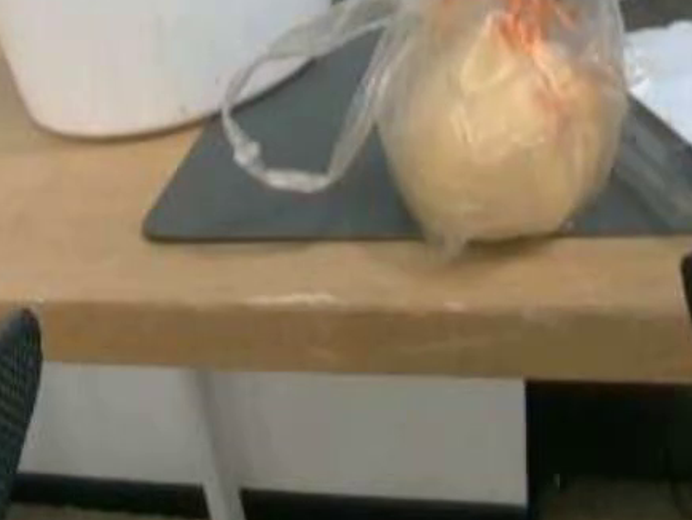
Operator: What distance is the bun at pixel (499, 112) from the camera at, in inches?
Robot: 10.0 in.
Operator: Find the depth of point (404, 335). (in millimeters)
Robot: 265 mm.
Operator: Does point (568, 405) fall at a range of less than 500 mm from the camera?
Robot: No.
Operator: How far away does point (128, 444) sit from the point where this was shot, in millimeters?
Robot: 1199 mm.
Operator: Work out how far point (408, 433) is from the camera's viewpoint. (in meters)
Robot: 1.084 m.
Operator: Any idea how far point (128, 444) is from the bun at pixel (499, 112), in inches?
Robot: 41.5 in.
